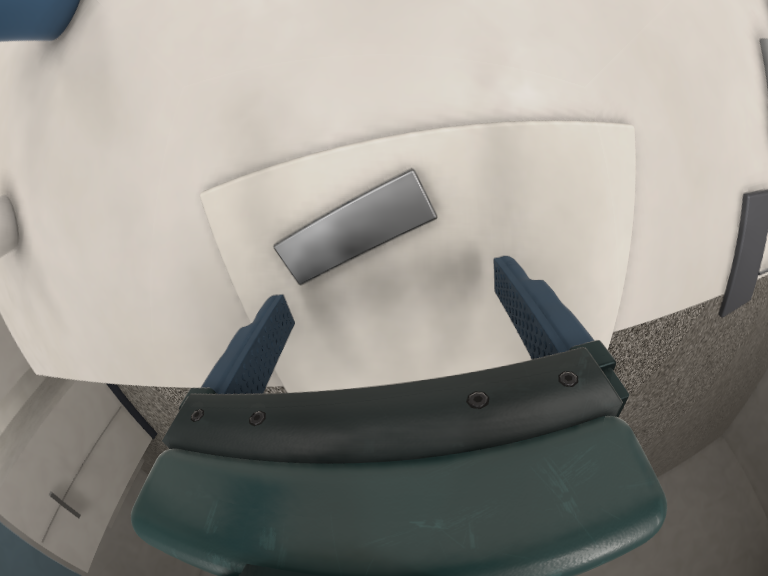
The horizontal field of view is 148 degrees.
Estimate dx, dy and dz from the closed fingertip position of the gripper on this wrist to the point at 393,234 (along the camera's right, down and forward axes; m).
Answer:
(0.003, -0.031, 0.003)

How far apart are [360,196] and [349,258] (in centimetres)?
3.5

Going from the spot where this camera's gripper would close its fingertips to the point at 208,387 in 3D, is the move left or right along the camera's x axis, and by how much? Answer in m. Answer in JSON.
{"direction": "left", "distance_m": 0.067}

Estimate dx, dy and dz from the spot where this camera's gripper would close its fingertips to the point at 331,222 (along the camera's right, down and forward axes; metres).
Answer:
(-0.030, -0.037, 0.001)

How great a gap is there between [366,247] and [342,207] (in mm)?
25

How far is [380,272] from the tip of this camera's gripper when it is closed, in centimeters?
2.6

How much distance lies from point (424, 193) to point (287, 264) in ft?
0.283

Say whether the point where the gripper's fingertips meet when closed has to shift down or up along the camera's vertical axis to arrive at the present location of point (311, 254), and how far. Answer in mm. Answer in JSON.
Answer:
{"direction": "up", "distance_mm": 21}

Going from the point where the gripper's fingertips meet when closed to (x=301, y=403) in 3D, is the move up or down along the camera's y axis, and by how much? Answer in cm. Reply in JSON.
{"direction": "down", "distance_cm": 2.5}

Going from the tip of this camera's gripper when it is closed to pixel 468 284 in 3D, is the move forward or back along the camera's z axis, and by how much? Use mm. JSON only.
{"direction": "forward", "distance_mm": 24}

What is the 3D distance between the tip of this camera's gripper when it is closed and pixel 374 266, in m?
0.027

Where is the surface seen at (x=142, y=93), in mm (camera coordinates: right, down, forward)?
(-165, -133, 124)

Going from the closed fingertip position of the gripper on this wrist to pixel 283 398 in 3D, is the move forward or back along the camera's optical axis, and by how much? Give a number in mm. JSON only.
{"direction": "back", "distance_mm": 86}

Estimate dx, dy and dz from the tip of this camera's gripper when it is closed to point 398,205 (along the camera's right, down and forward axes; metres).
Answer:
(0.005, -0.044, -0.005)

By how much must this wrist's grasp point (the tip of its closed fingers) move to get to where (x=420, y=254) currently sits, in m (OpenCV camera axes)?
(0.019, -0.022, 0.016)

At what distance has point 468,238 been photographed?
0.163 metres

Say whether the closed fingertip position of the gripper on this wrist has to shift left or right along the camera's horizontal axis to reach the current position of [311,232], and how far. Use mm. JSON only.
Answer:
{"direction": "left", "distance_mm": 41}

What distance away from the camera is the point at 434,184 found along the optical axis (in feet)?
0.490

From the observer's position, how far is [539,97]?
0.419ft

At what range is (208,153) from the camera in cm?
14.9
